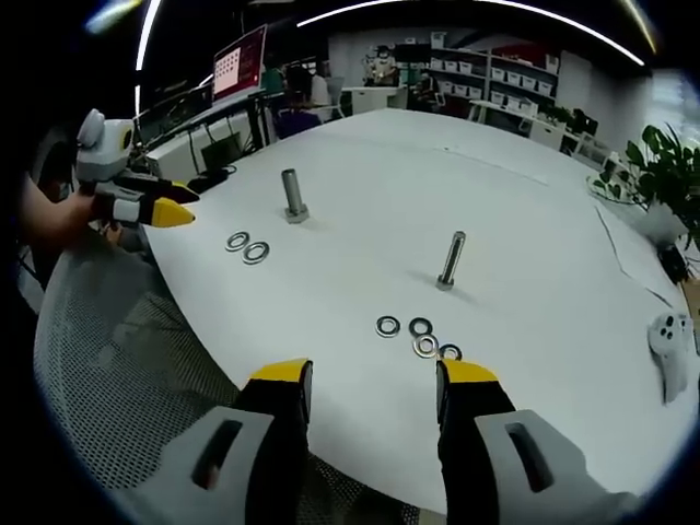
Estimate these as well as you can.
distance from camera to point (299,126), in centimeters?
210.2 cm
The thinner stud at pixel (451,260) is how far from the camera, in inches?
7.3 in
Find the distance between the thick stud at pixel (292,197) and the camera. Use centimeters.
27.3 cm
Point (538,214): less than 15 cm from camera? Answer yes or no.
No
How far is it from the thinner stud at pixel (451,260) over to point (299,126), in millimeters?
2520 mm
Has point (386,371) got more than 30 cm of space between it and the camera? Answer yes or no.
No
